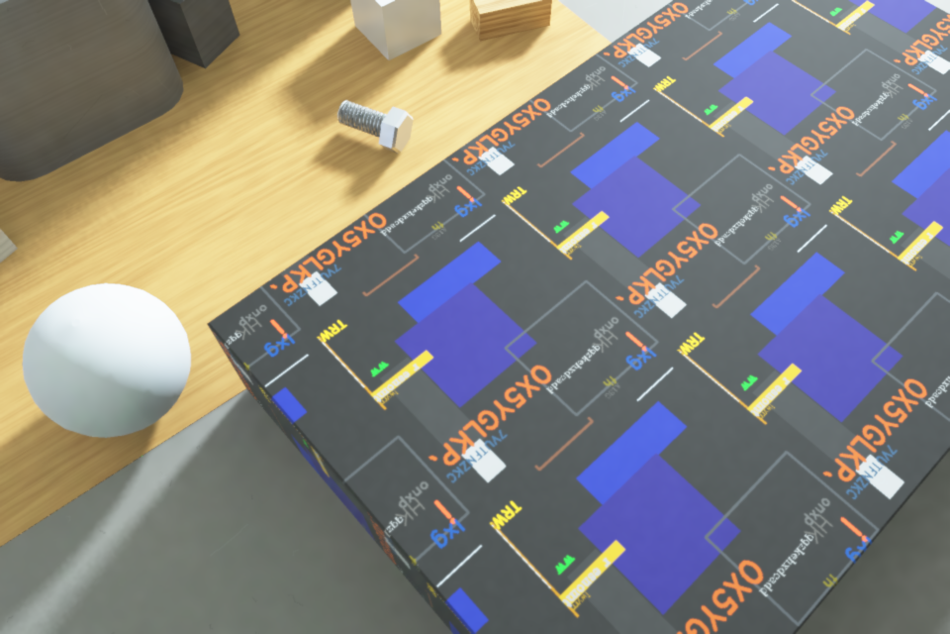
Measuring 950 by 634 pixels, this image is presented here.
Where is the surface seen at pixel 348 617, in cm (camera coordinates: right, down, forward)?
(-4.4, 10.6, 27.9)

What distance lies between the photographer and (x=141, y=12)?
0.36 meters

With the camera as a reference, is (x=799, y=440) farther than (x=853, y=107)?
No

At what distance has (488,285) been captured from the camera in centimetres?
28.2

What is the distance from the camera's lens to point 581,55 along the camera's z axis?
41.8cm

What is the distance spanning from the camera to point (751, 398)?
26.0 cm

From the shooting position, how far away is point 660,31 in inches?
13.68

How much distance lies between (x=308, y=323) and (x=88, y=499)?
0.11 meters

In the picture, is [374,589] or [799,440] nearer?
[799,440]

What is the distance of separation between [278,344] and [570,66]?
0.23 m

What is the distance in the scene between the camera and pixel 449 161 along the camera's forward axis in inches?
12.25

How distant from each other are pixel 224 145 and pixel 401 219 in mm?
141

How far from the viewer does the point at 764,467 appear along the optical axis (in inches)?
9.76

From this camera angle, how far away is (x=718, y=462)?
0.25 metres

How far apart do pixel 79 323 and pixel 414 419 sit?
0.399 ft

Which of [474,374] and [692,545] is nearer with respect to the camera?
[692,545]

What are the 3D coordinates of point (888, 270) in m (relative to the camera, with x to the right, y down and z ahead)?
(0.148, -0.016, 0.284)

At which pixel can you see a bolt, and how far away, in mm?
[378, 124], 378 mm
